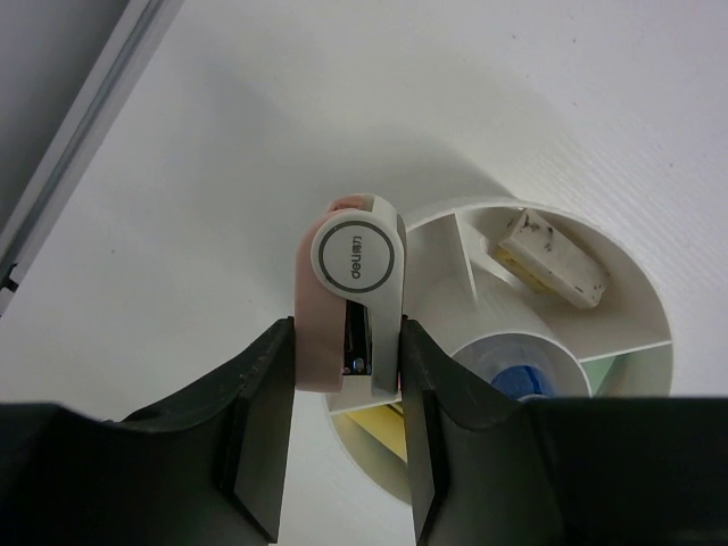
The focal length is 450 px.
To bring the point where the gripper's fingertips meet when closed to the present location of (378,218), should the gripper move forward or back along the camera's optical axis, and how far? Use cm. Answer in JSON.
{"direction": "back", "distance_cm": 2.5}

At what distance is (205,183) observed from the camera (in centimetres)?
26.9

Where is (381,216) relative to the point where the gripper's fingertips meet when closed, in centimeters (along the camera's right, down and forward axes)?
(1.1, -3.5, -2.3)

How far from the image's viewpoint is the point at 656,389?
0.181m

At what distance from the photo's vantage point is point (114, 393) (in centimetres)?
30.5

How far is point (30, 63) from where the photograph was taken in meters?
0.308

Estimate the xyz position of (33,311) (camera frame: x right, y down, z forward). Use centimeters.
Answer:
(-22.4, 2.5, 29.6)

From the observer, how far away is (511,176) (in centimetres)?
25.7

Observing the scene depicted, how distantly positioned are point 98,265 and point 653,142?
343mm

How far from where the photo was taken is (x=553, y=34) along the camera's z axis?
239 mm

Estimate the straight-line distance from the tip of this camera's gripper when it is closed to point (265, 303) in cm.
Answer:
14.7

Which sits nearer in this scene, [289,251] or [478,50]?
[478,50]

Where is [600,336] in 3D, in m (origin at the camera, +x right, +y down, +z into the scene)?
(0.100, 0.027, 0.192)

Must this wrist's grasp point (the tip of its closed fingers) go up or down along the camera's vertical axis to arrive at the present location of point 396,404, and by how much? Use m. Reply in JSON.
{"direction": "down", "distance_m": 0.041}

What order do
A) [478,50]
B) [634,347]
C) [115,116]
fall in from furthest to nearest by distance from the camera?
[115,116] → [478,50] → [634,347]

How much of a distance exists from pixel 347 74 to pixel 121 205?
16.1 cm

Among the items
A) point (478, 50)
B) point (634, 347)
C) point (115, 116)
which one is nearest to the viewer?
point (634, 347)

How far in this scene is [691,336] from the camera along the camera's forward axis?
10.63 inches

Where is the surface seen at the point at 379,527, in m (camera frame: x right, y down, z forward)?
(0.008, 0.180, 0.315)

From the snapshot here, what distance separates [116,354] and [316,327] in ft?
0.747

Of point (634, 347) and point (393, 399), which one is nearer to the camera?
point (393, 399)

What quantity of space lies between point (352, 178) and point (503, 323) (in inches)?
5.40

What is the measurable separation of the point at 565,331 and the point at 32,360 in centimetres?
33.9

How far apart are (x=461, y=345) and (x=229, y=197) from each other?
6.94 inches

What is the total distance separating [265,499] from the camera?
0.097 meters

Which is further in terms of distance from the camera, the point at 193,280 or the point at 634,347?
the point at 193,280

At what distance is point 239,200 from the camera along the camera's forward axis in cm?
27.0
